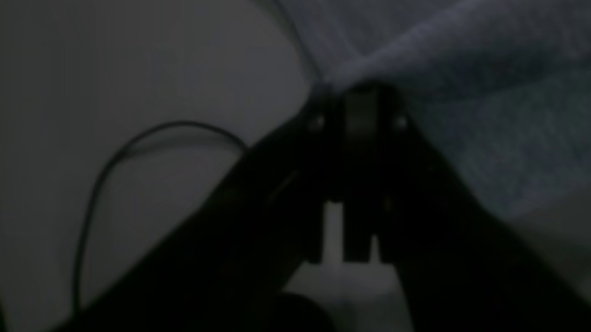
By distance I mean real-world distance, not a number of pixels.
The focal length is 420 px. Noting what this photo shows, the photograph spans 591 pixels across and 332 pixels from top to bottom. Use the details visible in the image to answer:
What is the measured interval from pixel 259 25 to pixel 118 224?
0.468 feet

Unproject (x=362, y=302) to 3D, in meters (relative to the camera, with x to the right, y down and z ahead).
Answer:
(0.030, 0.059, 0.186)

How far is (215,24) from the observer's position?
0.245 meters

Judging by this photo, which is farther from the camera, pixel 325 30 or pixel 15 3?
pixel 15 3

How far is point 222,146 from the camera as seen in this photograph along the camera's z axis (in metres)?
0.235

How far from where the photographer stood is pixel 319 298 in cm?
19.6

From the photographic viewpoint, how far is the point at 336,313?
0.191 m

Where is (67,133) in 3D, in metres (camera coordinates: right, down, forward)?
(-0.147, -0.022, 0.296)

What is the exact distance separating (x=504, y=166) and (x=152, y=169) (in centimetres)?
19.3

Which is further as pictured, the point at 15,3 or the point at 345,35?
the point at 15,3

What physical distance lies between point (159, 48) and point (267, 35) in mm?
77

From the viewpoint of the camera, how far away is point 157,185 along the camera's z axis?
25.5 centimetres

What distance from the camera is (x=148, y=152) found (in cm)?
26.0

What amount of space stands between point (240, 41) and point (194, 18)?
39 millimetres

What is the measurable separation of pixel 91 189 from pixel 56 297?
6.8 centimetres

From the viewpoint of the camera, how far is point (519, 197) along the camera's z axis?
0.150 meters

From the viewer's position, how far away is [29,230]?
30.2cm

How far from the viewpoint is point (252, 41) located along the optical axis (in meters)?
0.232

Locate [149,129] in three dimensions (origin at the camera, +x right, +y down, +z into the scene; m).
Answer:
(-0.085, -0.022, 0.260)

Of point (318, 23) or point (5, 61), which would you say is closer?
point (318, 23)

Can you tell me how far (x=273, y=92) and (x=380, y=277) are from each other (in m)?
0.107
